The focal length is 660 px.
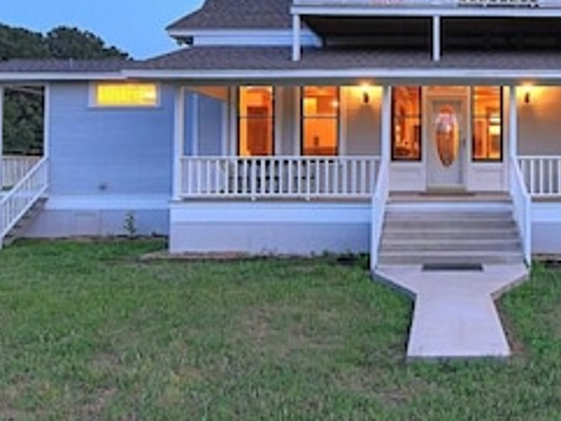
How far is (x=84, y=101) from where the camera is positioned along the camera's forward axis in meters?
15.4

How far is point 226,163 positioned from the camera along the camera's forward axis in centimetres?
1295

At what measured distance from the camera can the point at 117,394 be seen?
579 cm

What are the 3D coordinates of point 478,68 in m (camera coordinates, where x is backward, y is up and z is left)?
(-11.10, 2.49, -3.46)

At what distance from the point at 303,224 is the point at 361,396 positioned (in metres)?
7.03

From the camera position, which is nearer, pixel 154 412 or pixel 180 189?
pixel 154 412

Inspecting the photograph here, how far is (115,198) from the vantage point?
50.9 ft

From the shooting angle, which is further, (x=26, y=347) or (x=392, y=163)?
(x=392, y=163)

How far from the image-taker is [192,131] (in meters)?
14.8

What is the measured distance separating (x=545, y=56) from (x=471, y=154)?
2566mm

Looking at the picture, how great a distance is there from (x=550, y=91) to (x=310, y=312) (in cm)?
796

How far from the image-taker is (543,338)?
6389 mm

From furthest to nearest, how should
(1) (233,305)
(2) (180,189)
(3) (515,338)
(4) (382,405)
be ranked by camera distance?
1. (2) (180,189)
2. (1) (233,305)
3. (3) (515,338)
4. (4) (382,405)

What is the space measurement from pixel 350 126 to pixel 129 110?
4.78m

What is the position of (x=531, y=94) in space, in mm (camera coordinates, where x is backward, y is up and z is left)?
(-12976, 2407, -5220)

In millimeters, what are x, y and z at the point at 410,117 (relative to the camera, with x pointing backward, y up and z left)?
(-13616, 1951, -2733)

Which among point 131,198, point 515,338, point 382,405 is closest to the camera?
point 382,405

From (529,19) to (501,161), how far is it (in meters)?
3.01

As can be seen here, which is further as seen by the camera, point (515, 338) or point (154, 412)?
point (515, 338)

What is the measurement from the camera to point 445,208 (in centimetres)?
1162

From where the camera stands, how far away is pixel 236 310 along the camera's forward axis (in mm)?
8346

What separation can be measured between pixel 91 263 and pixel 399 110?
6.25 meters

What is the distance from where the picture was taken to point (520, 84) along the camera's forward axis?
11.6 m
